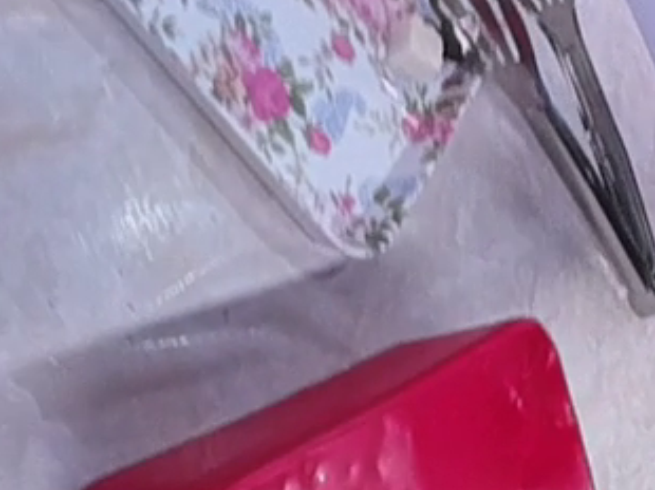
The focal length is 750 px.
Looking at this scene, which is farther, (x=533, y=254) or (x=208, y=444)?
(x=533, y=254)

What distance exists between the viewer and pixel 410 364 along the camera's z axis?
9.73 inches

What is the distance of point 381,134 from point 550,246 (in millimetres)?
144

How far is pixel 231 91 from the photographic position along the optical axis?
0.937 ft

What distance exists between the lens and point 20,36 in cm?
23.3

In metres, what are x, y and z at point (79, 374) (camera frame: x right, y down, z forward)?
(-0.076, 0.041, 0.221)

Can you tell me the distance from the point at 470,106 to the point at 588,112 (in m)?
0.083

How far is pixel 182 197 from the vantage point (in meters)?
0.263

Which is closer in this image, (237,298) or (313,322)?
(237,298)

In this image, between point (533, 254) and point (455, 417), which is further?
point (533, 254)

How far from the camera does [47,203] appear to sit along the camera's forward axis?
22.7 cm

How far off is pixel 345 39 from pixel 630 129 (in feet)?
1.033

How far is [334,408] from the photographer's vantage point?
220 millimetres

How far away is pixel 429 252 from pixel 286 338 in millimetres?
98

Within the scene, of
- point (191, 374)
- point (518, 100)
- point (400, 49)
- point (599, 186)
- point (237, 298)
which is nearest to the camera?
point (191, 374)

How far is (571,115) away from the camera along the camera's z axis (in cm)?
48.5

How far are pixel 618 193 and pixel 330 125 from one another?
0.214 m

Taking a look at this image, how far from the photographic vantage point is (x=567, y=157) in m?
0.406

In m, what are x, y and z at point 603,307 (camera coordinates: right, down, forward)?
(0.174, 0.041, 0.451)

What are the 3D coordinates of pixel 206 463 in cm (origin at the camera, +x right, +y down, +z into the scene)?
(-3.3, 6.1, 20.0)

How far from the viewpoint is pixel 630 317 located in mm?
475

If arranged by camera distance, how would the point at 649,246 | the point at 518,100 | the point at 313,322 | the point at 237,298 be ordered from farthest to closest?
the point at 649,246
the point at 518,100
the point at 313,322
the point at 237,298

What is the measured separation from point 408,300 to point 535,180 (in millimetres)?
146
